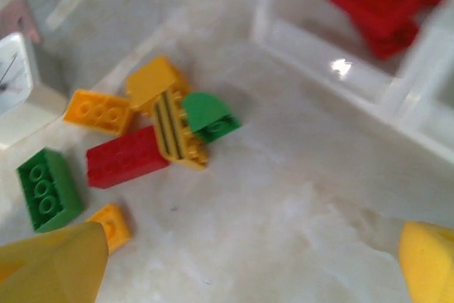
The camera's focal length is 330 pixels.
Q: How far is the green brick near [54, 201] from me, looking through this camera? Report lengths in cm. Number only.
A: 25.8
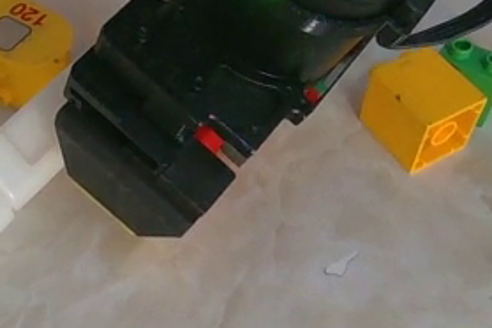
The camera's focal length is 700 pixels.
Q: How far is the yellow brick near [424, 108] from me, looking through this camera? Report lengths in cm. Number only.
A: 28.8
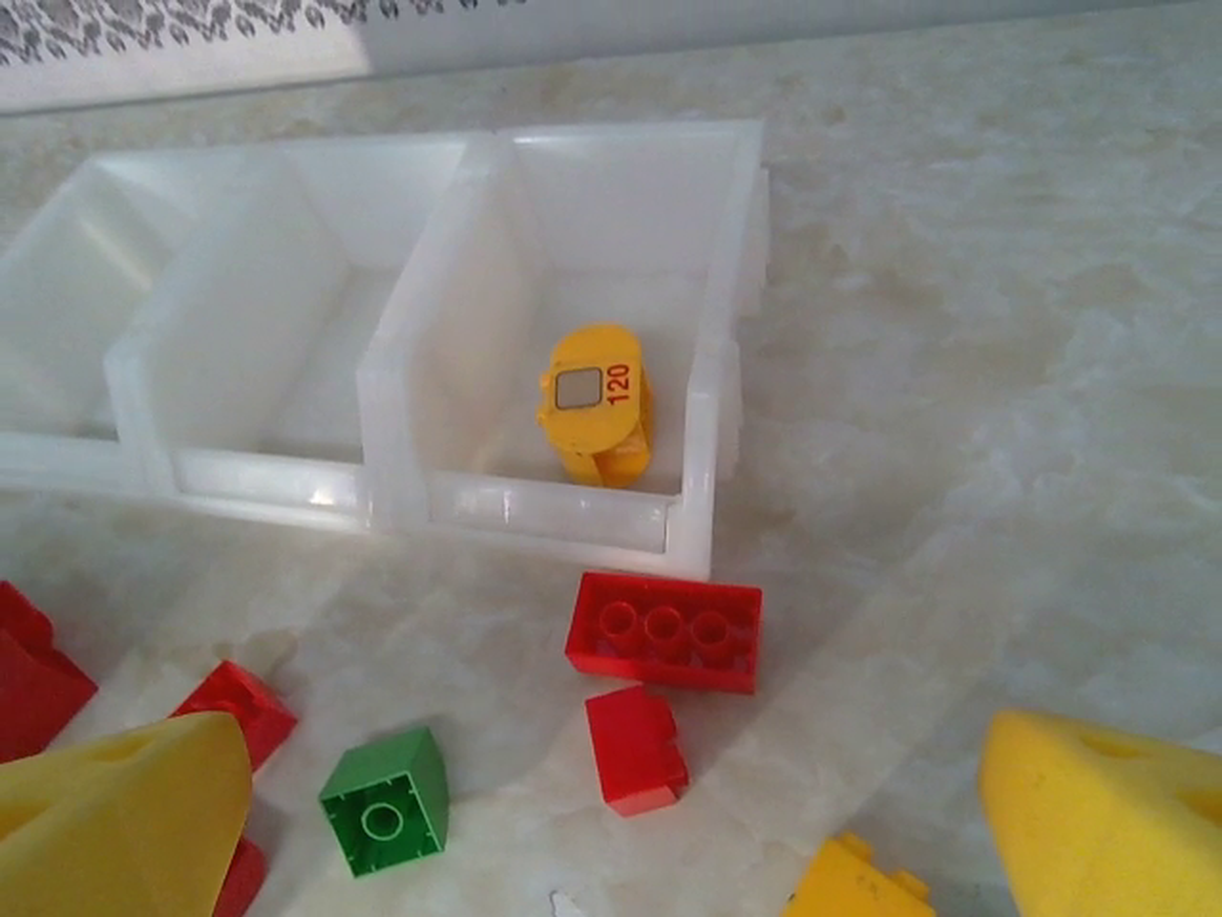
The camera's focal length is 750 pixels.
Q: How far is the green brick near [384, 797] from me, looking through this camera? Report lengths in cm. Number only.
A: 24.1
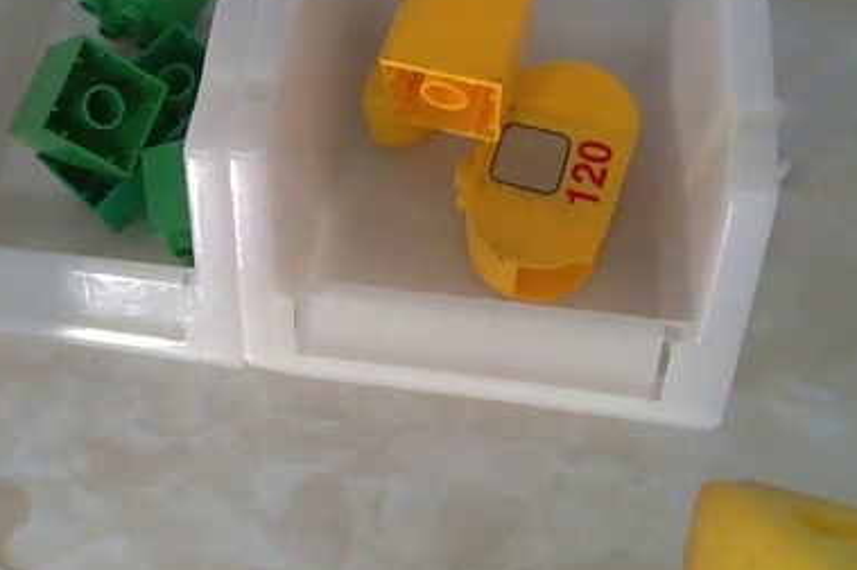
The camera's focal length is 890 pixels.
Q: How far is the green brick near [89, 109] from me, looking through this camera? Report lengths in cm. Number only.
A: 27.1
